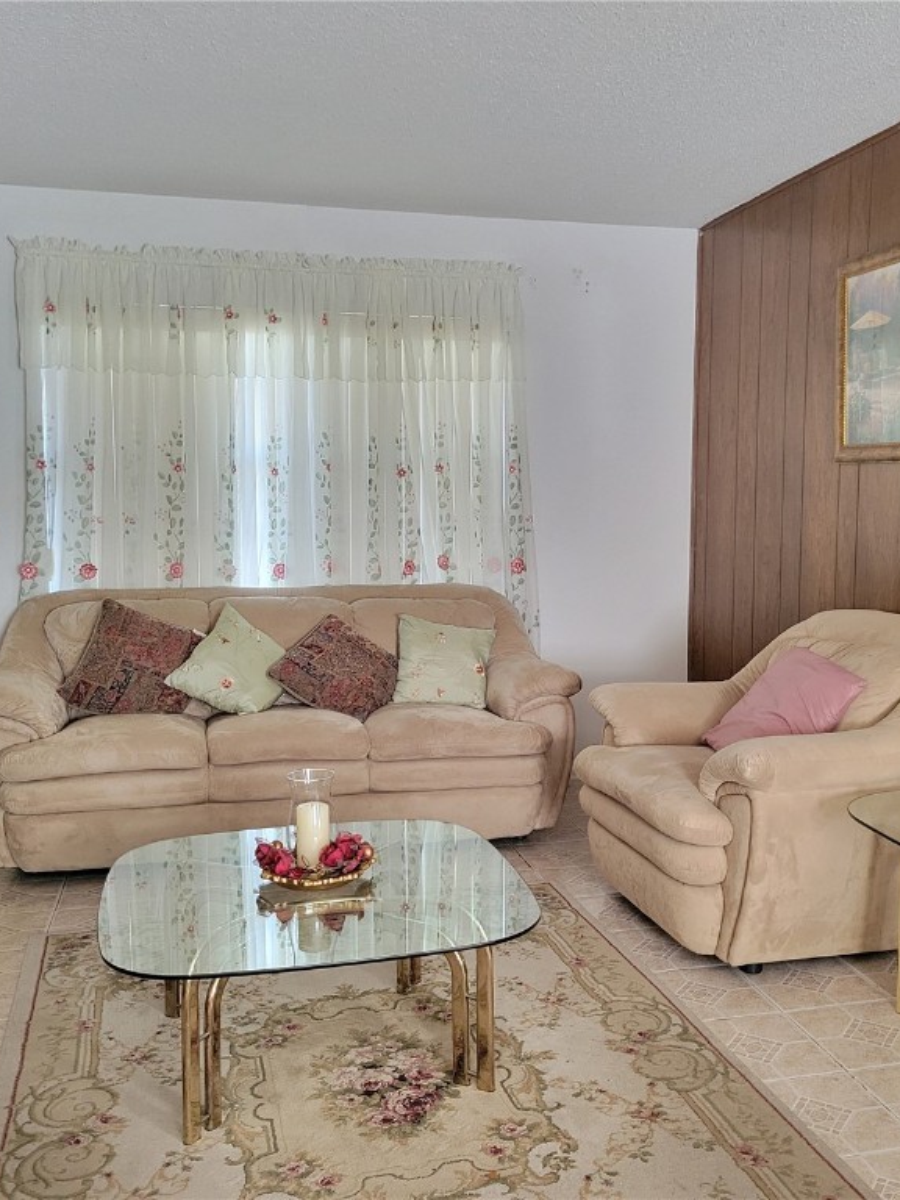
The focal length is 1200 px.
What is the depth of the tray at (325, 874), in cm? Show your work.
Edges: (256, 866), (375, 856)
Actual size ≈ 27.7 cm
Apparent size = sqrt((375 - 256)^2 + (866 - 856)^2) = 119 px
Depth = focal length * actual size / apparent size = 1200 * 27.7 / 119 = 279.3 cm
